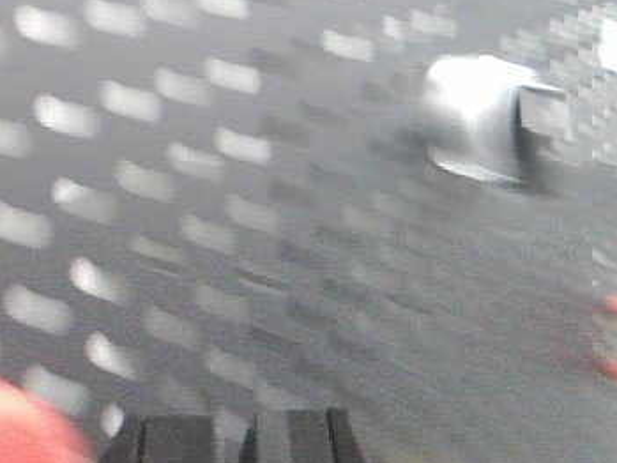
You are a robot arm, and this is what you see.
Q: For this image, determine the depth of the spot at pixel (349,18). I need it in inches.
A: 9.1 inches
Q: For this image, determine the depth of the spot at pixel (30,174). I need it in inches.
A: 6.1 inches
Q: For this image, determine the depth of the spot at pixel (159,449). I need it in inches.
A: 3.8 inches
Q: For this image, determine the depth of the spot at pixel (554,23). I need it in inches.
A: 13.4 inches
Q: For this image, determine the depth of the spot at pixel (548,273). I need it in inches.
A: 14.3 inches
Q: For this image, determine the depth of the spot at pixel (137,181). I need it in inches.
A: 6.9 inches
